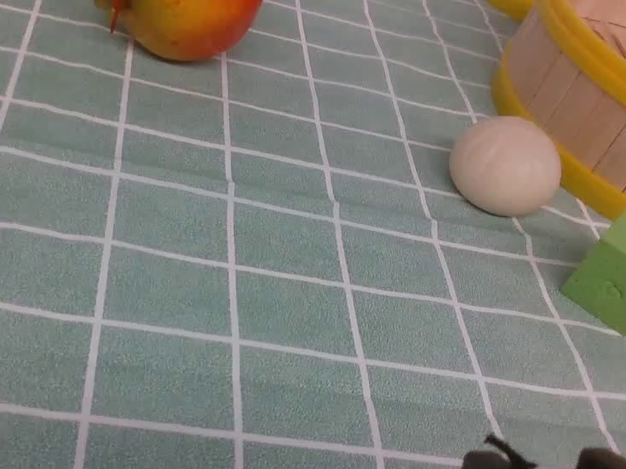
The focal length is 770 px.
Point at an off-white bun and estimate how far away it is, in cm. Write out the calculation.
Position in the image: (504, 165)
Edge pixels: (468, 128), (544, 205)
Apparent size = sqrt((544 - 468)^2 + (205 - 128)^2) = 108 px
Physical size ≈ 5.1 cm
Depth = focal length * physical size / apparent size = 770 * 5.1 / 108 = 36.4 cm
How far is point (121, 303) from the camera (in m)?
0.264
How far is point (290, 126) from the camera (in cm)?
37.0
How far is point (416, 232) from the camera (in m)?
0.342
